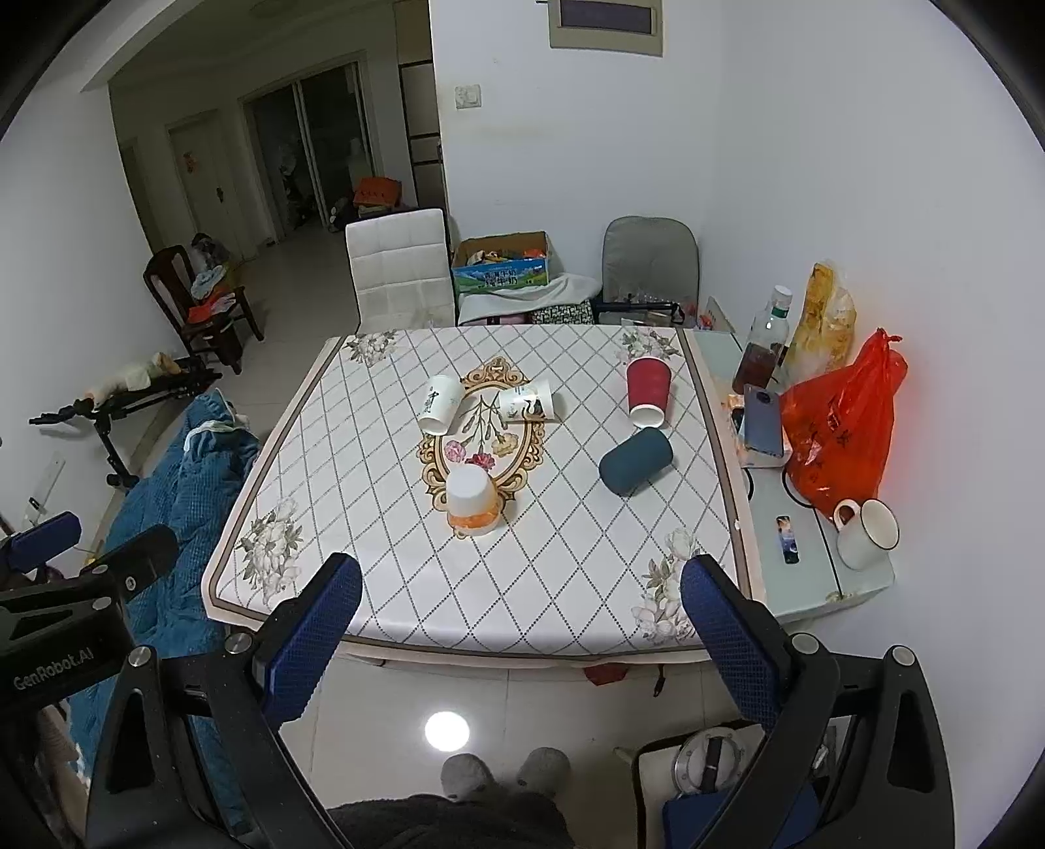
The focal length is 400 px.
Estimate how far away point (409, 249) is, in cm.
135.1
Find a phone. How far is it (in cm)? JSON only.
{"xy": [763, 434], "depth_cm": 57.6}
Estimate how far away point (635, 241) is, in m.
1.34
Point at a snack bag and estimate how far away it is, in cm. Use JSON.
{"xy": [836, 416], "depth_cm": 49.0}
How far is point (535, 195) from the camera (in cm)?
130.3
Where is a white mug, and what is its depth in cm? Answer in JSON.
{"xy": [444, 393], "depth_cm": 67.5}
